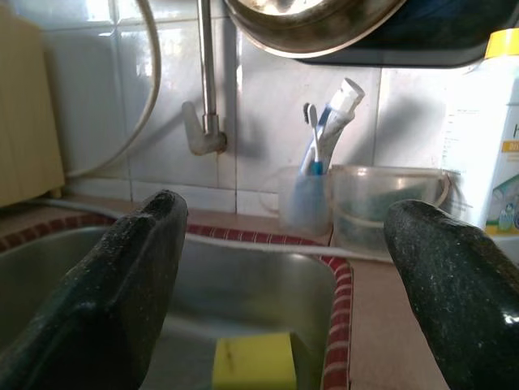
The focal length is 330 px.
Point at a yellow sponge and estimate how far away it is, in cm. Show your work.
Location: (251, 361)
Endpoints: (214, 361), (293, 361)
Size in pixels = 293 - 214 = 79 px
True size: about 9.3 cm
Distance from the camera = focal length * true size / size in pixels = 330 * 9.3 / 79 = 38.8 cm
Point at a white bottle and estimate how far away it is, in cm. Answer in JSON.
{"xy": [482, 123], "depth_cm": 30.5}
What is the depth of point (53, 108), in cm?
55.1
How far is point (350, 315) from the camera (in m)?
0.26
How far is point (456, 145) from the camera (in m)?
0.34
